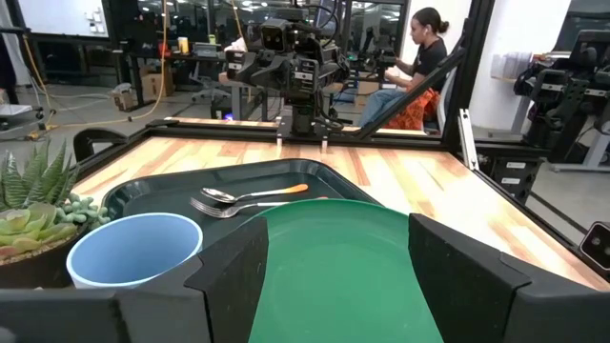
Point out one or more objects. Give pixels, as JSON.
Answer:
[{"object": "seated person", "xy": [418, 57]}]

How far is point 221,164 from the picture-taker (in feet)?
2.027

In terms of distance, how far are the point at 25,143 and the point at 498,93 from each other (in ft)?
18.203

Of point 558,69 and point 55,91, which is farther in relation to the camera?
point 55,91

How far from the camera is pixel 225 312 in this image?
67 mm

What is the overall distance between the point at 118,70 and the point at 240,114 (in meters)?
2.542

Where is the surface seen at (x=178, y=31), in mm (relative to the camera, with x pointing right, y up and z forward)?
(-1541, 1698, 3654)

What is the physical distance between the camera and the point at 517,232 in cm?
44.8

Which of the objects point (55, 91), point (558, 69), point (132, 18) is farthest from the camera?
point (55, 91)

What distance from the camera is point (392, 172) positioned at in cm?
63.6

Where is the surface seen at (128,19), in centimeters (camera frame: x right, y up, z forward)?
(-206.4, 177.7, 350.6)

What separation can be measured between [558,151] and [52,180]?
3.323 feet

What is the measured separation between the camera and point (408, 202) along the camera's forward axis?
518 mm

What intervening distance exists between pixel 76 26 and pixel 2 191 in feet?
14.535

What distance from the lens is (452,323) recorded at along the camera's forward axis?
0.079 meters

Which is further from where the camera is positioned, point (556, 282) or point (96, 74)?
point (96, 74)

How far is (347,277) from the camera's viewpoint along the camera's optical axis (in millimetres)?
336

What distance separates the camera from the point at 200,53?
352.2 centimetres
